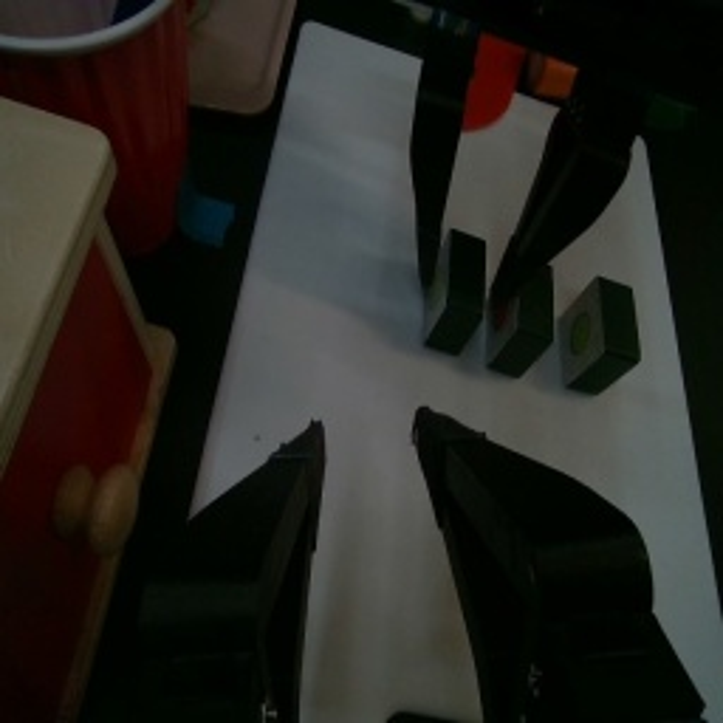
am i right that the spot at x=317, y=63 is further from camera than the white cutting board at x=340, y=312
yes
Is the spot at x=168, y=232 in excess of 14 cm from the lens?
yes
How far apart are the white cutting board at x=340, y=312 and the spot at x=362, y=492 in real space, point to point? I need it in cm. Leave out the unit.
7.1
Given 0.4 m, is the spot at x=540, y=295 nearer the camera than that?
yes
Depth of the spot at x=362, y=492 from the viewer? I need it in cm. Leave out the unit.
20.1
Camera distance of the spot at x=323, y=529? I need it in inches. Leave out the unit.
7.6
